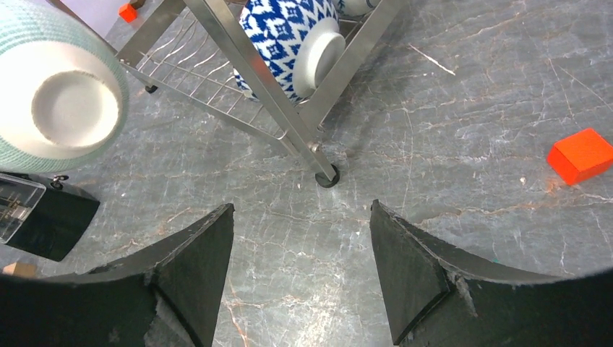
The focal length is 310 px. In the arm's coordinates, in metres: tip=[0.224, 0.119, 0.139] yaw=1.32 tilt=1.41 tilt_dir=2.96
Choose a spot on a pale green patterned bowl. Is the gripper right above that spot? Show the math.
Pale green patterned bowl: pixel (62, 74)
Where the gripper would land: (367, 266)
Gap right in the image ≈ -0.116 m
Gap up in the image ≈ 0.075 m
Image right, in the arm's axes = (cos(yaw), sin(yaw)) = (cos(1.32), sin(1.32)) = (0.248, 0.969)
Image up, in the arm's axes = (-sin(yaw), cos(yaw)) = (-0.969, 0.248)
Move = gap right · image right + gap up · image up = -0.116 · (0.248, 0.969) + 0.075 · (-0.969, 0.248) = (-0.101, -0.094) m
Goal = tip + move = (0.224, 0.119) + (-0.101, -0.094) = (0.123, 0.025) m
Distance to move = √((-0.101)² + (-0.094)²) = 0.138 m
Lined up (within 0.02 m)? 0.138 ≥ 0.02, so no
